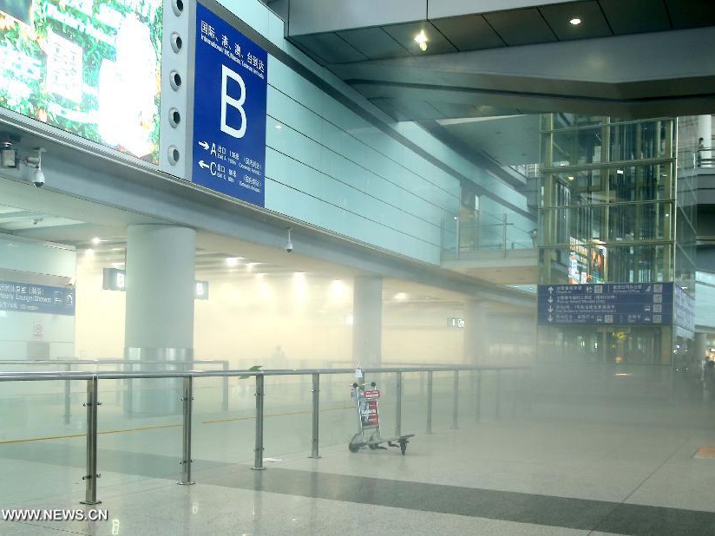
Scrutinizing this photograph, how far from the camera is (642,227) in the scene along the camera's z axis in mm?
20219

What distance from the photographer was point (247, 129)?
1557 cm

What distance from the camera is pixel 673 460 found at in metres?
10.0

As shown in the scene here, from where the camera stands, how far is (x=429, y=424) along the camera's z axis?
12545 millimetres

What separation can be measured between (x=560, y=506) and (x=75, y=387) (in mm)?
3933

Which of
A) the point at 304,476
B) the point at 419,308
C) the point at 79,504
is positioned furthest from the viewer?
the point at 419,308

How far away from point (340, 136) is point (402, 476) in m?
12.1

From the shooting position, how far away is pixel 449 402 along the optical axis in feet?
43.7

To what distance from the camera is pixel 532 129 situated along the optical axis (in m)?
25.1

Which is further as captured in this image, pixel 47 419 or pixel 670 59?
pixel 670 59

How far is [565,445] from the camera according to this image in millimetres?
11544

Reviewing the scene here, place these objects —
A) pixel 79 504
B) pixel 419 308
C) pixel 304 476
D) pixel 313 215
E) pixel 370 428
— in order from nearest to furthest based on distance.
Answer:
pixel 79 504 → pixel 304 476 → pixel 370 428 → pixel 313 215 → pixel 419 308

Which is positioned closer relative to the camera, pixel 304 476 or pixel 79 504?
pixel 79 504

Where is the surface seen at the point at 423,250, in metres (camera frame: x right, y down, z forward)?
(1.92, -0.51, 24.31)

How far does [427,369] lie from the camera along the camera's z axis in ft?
40.7

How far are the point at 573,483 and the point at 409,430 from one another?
163 inches

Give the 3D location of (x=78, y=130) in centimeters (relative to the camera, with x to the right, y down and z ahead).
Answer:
(-385, -190, 1169)

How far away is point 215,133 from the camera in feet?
47.8

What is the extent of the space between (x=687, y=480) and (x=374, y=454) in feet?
11.3

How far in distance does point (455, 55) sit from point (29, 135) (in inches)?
317

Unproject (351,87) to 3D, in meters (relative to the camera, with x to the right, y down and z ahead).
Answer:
(-0.13, -4.11, 19.16)

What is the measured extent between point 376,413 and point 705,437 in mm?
5998

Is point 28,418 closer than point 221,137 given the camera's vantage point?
Yes
